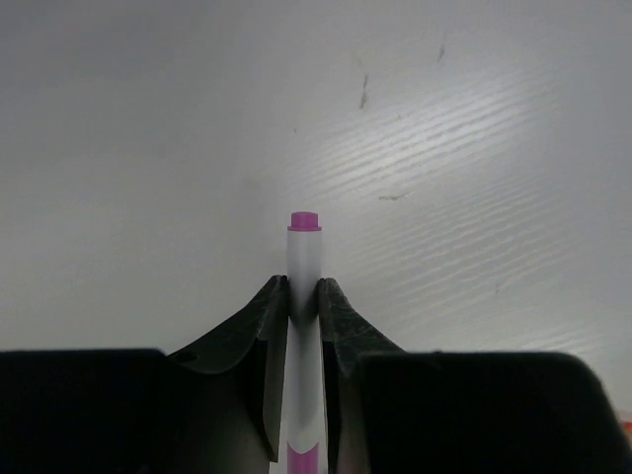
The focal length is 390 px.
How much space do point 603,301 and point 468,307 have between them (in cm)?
6.3

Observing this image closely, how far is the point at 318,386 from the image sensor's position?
0.145m

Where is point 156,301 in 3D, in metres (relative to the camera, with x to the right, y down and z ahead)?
(-0.084, 0.031, 0.199)

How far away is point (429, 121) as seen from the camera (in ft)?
0.612

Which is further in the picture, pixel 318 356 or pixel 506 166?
pixel 506 166

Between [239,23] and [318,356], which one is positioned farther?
[239,23]

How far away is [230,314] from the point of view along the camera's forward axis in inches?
7.73

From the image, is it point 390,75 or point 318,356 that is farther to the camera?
point 390,75

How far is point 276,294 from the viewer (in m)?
0.121

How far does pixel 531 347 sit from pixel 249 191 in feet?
0.516

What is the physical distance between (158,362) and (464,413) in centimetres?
2.8

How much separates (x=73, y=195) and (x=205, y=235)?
2.99 inches

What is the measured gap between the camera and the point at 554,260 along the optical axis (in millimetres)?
182

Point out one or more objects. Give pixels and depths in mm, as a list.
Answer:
- pink cap [304, 221]: 142 mm

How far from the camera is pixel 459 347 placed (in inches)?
7.36

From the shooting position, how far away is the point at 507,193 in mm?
184

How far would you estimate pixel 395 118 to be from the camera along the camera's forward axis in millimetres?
188

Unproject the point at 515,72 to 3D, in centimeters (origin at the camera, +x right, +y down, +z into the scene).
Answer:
(9.4, -8.1, 18.3)
